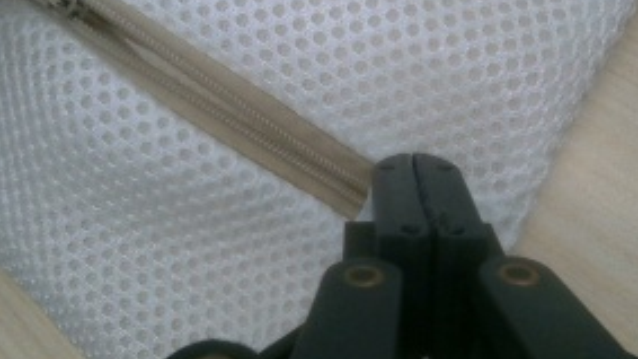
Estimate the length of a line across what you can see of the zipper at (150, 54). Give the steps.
Physical span ≈ 1.5 cm
Edge pixels: (133, 81), (165, 32)
Span in the image = sqrt((165 - 133)^2 + (81 - 32)^2) = 59 px
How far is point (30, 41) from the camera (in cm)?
13.1
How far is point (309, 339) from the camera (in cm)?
5.5
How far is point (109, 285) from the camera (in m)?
0.118
